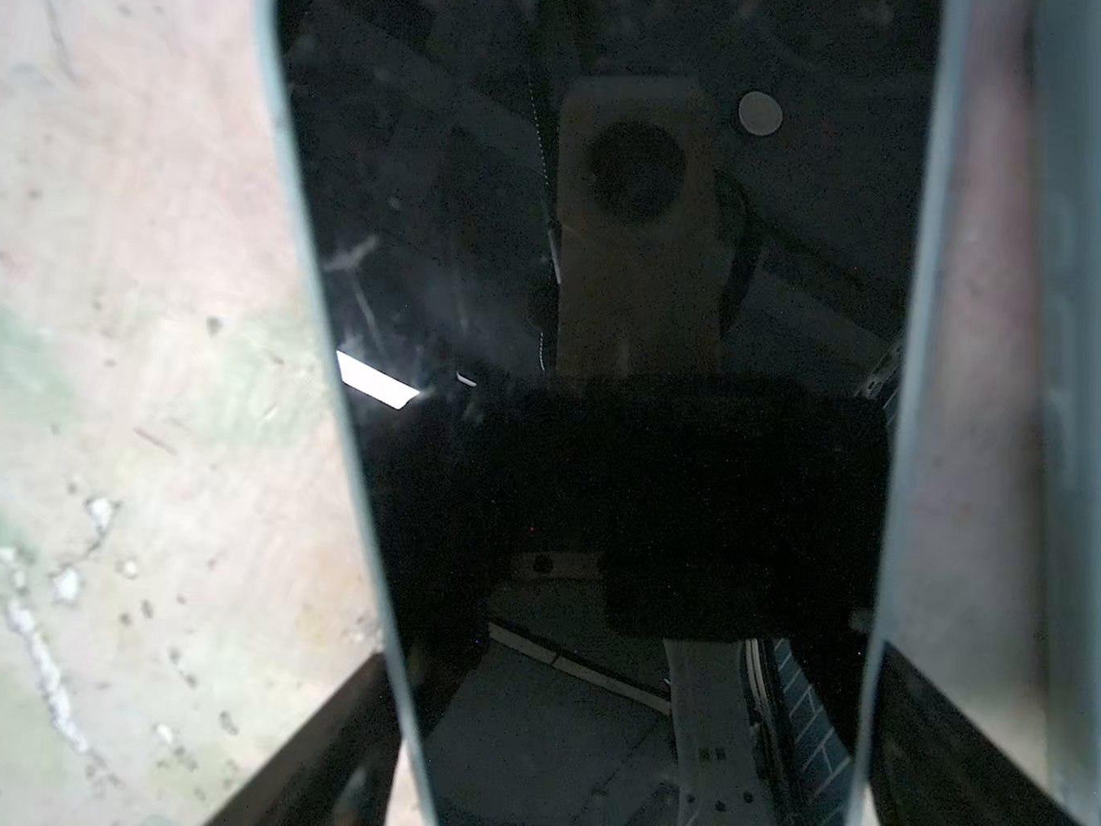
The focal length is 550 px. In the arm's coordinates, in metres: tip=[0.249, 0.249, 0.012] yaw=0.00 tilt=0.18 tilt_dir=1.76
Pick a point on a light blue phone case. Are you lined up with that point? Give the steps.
Light blue phone case: at (924, 271)
Where the gripper would land: (613, 676)
Error right in the image ≈ 0.043 m
Error up in the image ≈ 0.065 m
Image right, in the arm's axes = (cos(yaw), sin(yaw)) = (cos(0.00), sin(0.00)) = (1.000, 0.000)
Image up, in the arm's axes = (-sin(yaw), cos(yaw)) = (0.000, 1.000)
Move = error right × image right + error up × image up = 0.043 × (1.000, 0.000) + 0.065 × (0.000, 1.000) = (0.043, 0.065) m
Target = tip + move = (0.249, 0.249) + (0.043, 0.065) = (0.292, 0.314) m
Length of the move = √(0.043² + 0.065²) = 0.078 m
Lined up (within 0.02 m)? 0.078 ≥ 0.02, so no
